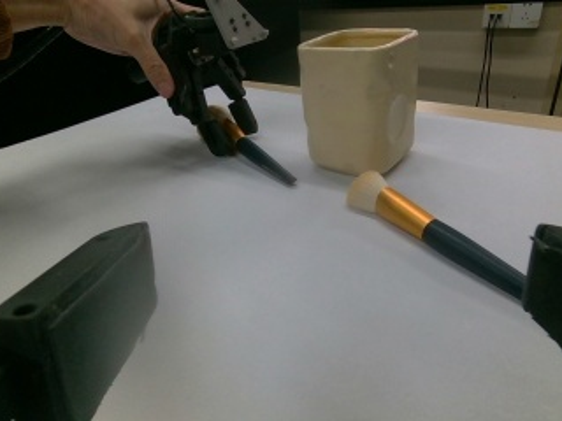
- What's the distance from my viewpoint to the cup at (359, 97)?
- Looks like 28.8 cm.
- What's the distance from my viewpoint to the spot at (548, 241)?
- Looks like 7.9 cm.
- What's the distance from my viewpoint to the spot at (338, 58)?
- Looks like 28.2 cm.
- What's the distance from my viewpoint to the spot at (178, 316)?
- Looks like 22.7 cm.
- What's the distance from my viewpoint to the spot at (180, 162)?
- Looks like 41.8 cm.
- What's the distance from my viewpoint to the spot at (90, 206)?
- Looks like 36.1 cm.
